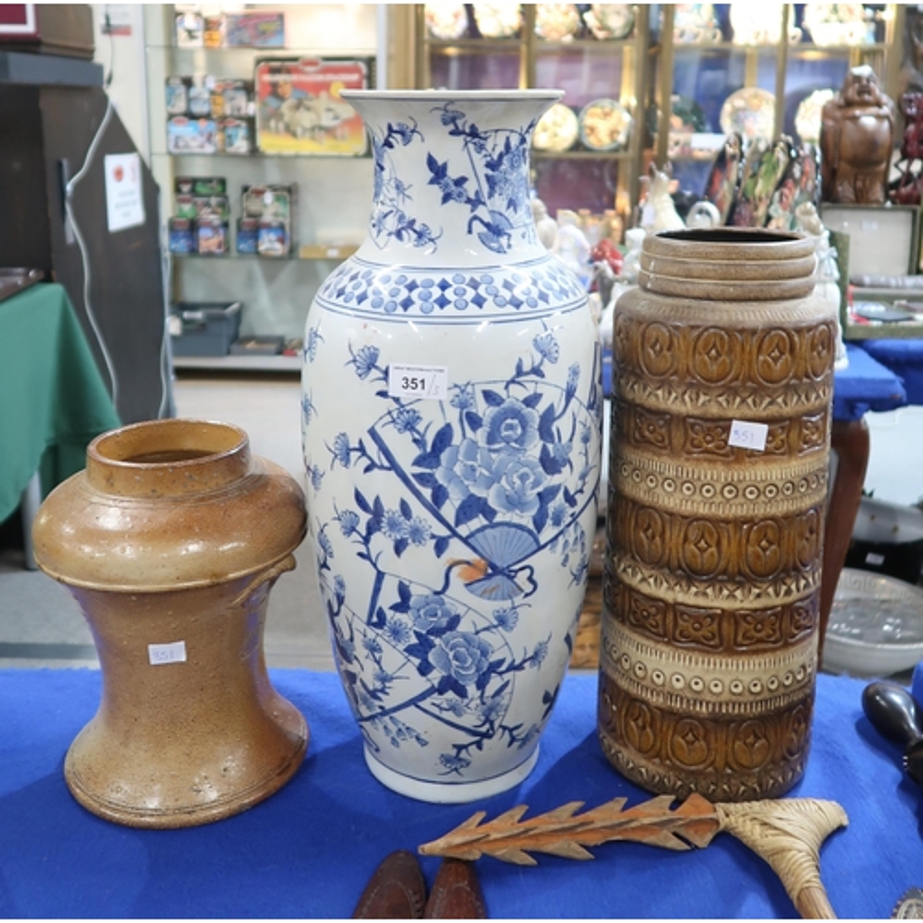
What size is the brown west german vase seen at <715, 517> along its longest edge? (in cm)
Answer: 47.3 cm
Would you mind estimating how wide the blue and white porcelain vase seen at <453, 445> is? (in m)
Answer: 0.240 m
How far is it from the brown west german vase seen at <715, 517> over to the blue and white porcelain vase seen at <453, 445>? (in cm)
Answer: 22.9 cm
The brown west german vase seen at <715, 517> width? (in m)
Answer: 0.176 m
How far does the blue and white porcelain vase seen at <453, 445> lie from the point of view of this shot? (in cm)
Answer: 135.7 cm
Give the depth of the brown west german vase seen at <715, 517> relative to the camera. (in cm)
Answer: 140.2 cm
